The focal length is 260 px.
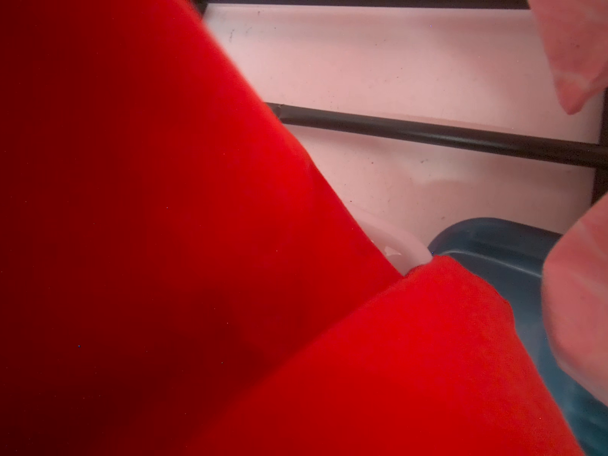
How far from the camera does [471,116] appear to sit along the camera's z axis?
28.6cm

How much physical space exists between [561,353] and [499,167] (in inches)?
7.36

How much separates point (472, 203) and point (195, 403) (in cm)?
29.5

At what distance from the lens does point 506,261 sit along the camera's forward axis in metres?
0.240

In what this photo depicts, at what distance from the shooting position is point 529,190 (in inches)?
10.22

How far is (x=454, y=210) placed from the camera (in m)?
0.271

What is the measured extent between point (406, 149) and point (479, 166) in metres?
0.076

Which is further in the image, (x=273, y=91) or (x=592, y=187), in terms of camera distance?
(x=273, y=91)

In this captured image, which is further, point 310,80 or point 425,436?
point 310,80

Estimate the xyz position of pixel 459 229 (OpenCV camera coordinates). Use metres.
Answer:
(0.132, 0.001, 0.220)

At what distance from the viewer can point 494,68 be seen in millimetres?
290

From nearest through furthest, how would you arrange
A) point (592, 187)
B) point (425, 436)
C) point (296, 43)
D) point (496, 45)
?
point (425, 436) → point (592, 187) → point (496, 45) → point (296, 43)

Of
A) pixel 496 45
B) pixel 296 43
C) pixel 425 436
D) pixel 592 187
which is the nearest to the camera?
pixel 425 436

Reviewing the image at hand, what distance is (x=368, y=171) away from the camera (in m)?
0.299

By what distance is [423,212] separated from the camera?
278 mm

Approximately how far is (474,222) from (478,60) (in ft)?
0.654

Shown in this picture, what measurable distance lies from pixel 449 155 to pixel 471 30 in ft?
0.492

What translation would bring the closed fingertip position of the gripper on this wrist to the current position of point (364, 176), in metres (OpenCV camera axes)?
(0.070, -0.106, 0.204)

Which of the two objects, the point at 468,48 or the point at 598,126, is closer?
the point at 598,126

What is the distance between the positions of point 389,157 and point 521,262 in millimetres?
157

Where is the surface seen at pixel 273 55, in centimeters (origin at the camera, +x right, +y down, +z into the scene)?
(-4.5, -22.9, 36.3)

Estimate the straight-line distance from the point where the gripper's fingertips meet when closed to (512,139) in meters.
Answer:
0.296

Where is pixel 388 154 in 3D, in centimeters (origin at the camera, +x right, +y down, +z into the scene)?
(9.7, -8.0, 29.8)

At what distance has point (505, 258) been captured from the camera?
0.239 metres

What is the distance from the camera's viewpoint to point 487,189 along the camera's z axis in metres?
0.268

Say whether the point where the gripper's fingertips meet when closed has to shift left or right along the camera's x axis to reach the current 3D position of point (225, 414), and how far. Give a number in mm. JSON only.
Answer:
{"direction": "left", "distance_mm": 17}

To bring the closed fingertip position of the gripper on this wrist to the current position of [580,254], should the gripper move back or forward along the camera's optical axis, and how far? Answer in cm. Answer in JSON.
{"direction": "forward", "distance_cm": 5.6}
